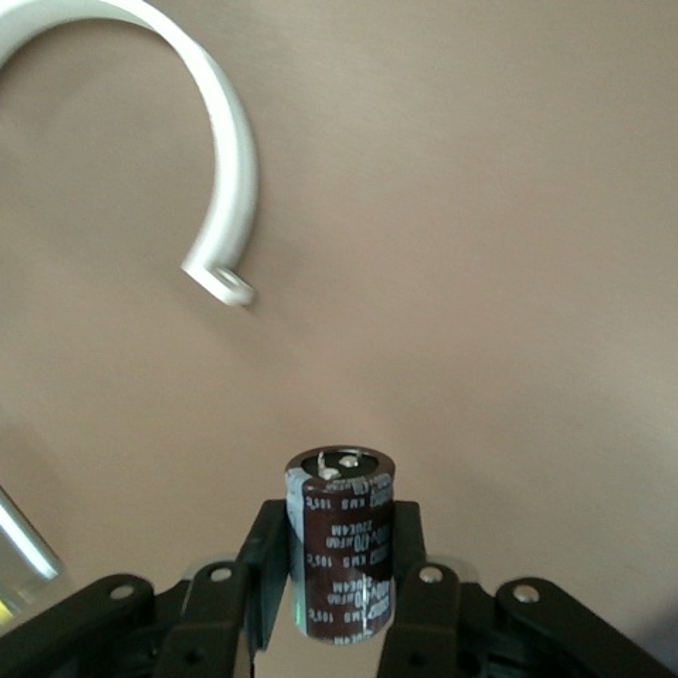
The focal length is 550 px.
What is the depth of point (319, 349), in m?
0.288
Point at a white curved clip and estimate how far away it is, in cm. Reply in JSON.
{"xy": [221, 157], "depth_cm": 25.2}
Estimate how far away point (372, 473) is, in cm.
14.9
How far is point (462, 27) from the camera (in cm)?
25.0
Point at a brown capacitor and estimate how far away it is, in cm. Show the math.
Pixel: (342, 552)
Opposite edges: (340, 447), (340, 643)
Apparent span = 643 - 447 = 196 px
Physical span: about 5.3 cm
Distance = focal length * physical span / apparent span = 550 * 5.3 / 196 = 14.9 cm
